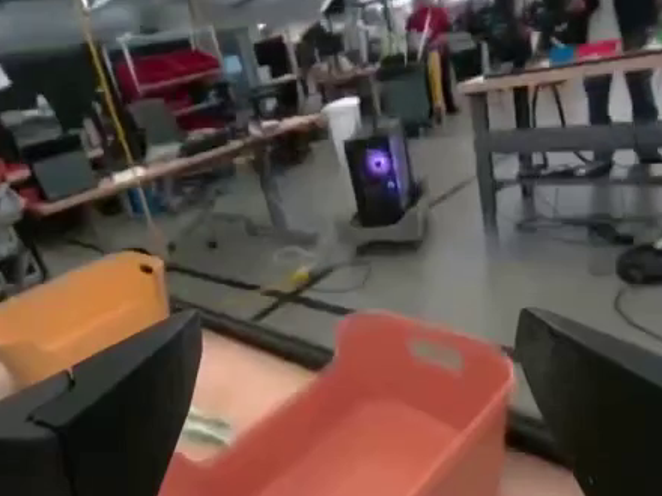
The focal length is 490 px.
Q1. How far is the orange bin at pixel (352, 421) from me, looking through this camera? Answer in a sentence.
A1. The camera's distance to the orange bin at pixel (352, 421) comes out to 39 cm.

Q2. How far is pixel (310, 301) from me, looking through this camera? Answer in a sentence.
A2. The camera's distance to pixel (310, 301) comes out to 230 cm.

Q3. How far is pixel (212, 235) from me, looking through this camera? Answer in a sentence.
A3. The camera's distance to pixel (212, 235) comes out to 351 cm.

